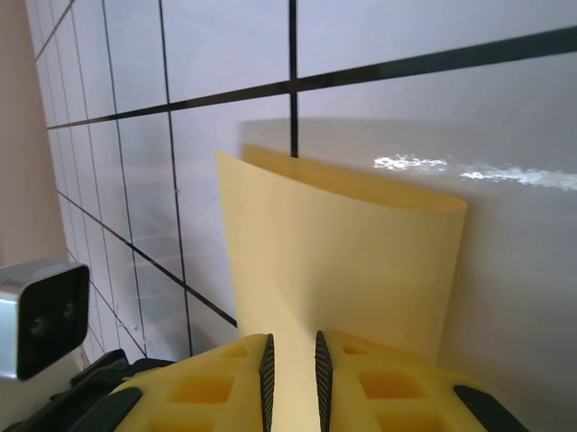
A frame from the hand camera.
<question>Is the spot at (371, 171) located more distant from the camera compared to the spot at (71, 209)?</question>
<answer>No</answer>
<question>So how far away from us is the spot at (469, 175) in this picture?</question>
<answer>0.074 m</answer>
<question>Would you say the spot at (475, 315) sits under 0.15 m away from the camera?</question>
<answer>Yes</answer>
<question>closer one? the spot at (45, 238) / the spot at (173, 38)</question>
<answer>The spot at (173, 38)</answer>
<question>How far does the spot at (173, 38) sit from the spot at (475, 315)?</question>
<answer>0.169 m</answer>
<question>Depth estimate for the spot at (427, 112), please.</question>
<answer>0.078 m</answer>
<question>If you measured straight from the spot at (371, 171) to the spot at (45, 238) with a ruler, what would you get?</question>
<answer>0.680 m</answer>
